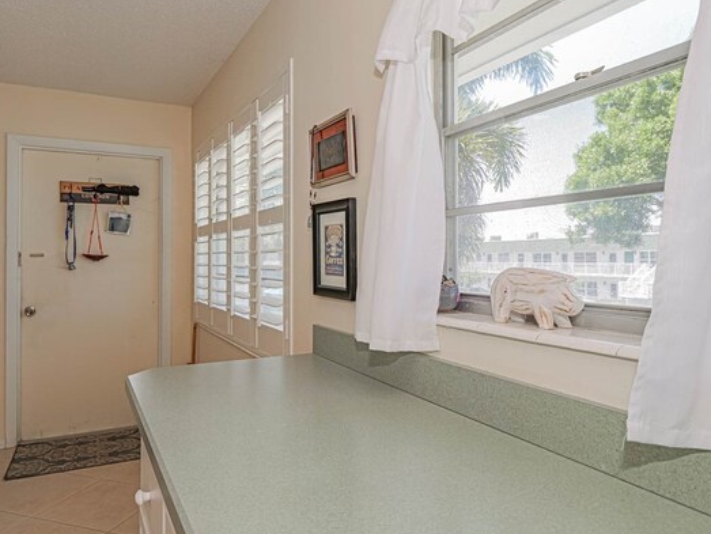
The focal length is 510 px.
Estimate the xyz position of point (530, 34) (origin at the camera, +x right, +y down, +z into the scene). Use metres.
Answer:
(0.40, -0.53, 1.16)

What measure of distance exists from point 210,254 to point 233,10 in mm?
1422

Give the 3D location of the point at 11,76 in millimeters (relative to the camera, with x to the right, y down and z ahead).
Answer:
(-2148, -1188, 3072)

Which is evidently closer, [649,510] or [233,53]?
[649,510]

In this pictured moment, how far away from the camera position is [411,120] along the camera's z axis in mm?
1226

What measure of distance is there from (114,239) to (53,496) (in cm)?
167

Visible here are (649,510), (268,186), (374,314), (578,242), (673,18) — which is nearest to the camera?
(649,510)

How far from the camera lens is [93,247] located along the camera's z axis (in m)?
3.49

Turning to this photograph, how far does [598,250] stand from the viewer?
3.30 ft

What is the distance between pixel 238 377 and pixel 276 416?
1.32 ft

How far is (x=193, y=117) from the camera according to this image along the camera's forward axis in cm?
369

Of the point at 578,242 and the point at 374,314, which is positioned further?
the point at 374,314

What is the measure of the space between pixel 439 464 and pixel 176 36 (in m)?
2.51

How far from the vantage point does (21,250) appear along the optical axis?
3283 millimetres

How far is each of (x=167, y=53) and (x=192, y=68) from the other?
0.23 m

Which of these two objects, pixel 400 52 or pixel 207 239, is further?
pixel 207 239

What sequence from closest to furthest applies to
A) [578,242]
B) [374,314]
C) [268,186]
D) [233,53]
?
[578,242]
[374,314]
[268,186]
[233,53]

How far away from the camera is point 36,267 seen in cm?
335

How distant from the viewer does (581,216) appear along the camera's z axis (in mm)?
1036

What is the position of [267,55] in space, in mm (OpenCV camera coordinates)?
(-410, -981, 2315)

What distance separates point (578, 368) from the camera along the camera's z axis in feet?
3.03

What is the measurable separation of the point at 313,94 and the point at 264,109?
529 mm

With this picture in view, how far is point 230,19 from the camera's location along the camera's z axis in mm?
2418
